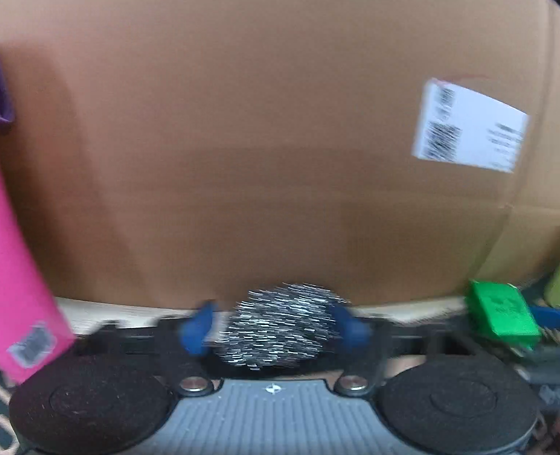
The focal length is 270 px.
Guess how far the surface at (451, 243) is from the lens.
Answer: About 16.0 cm from the camera.
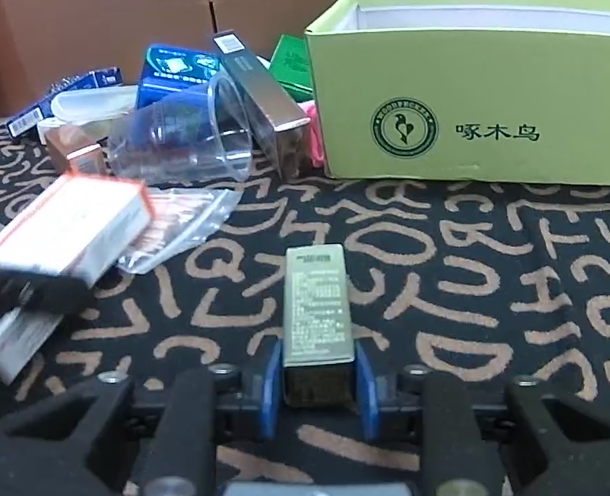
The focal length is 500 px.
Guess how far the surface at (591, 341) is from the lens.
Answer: About 16.5 cm from the camera.
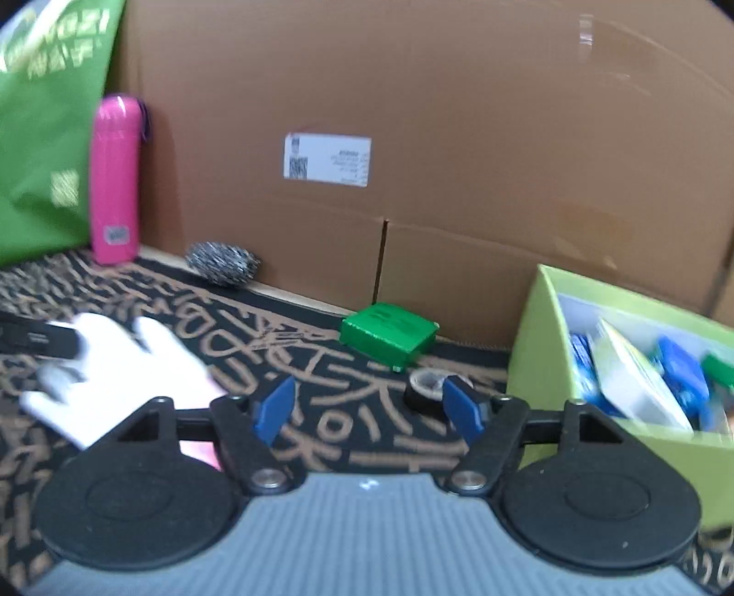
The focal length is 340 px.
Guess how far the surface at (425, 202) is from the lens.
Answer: About 24.7 cm from the camera.
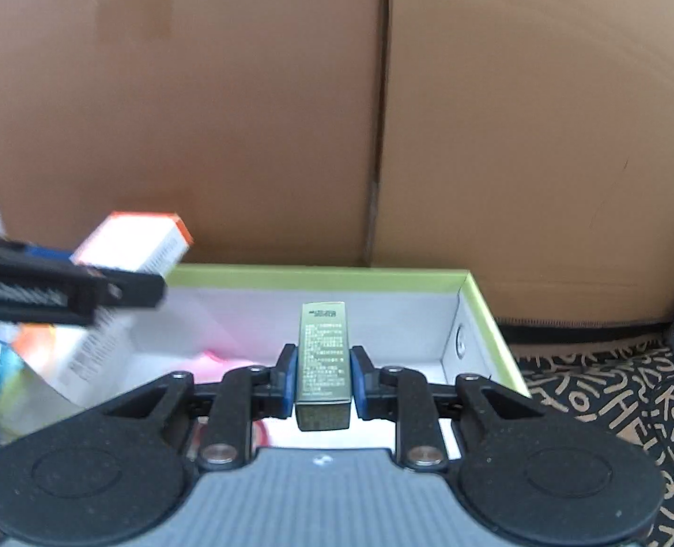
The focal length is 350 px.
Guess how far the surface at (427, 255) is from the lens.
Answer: About 26.6 cm from the camera.
